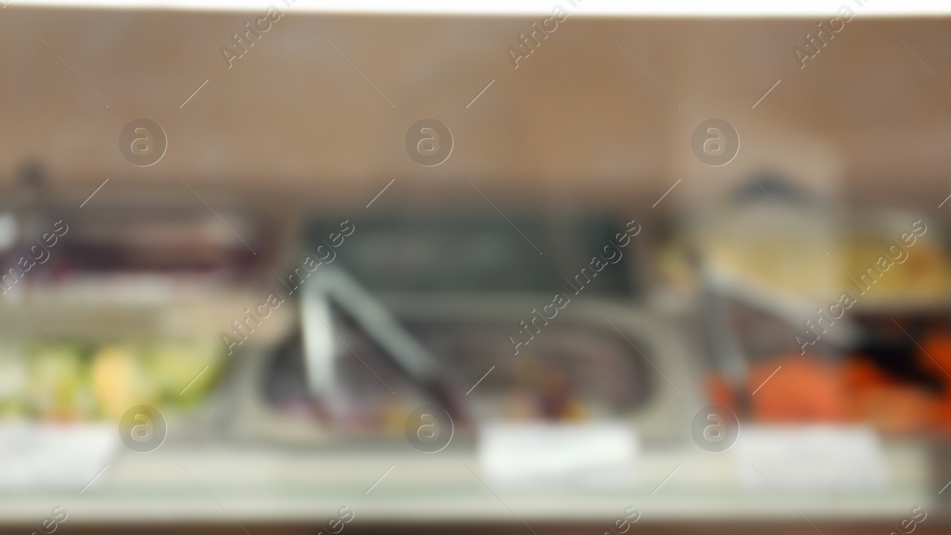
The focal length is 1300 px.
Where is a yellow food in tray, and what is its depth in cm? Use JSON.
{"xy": [826, 261], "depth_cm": 98.4}
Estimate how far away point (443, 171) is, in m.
1.03
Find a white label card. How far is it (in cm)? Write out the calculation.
Pixel: (559, 453)
Endpoints: (478, 453), (638, 454)
Apparent size = √((638 - 478)² + (454 - 453)²) = 160 px
Real size ≈ 10.1 cm
Distance from the camera = focal length × real size / apparent size = 1300 × 10.1 / 160 = 82.1 cm
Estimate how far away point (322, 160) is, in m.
1.02
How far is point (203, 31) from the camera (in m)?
0.93
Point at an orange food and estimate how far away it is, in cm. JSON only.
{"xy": [900, 398], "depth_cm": 88.5}
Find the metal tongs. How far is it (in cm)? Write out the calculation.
Pixel: (373, 328)
Endpoints: (301, 299), (463, 406)
Apparent size = √((463 - 301)² + (406 - 299)²) = 194 px
Real size ≈ 13.2 cm
Distance from the camera = focal length × real size / apparent size = 1300 × 13.2 / 194 = 88.5 cm
